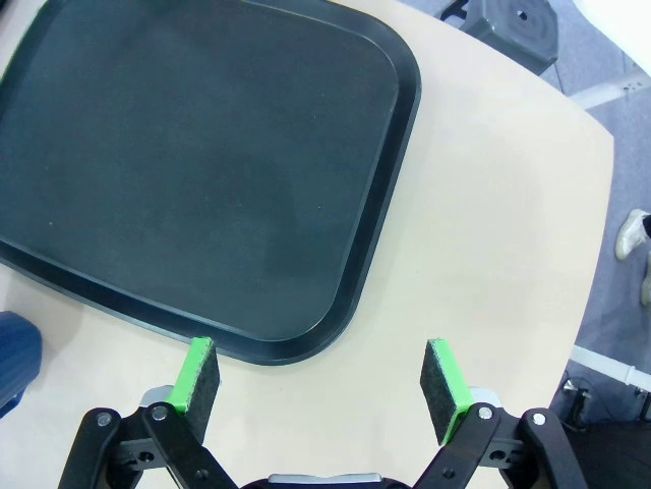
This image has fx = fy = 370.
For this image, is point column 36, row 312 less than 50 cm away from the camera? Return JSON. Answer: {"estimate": true}
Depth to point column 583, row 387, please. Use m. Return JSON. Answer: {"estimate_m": 1.263}
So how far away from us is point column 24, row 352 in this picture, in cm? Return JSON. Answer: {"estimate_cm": 20.0}
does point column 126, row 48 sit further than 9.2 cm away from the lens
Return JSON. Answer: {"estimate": true}
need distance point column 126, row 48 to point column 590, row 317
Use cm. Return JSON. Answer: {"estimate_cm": 175.2}
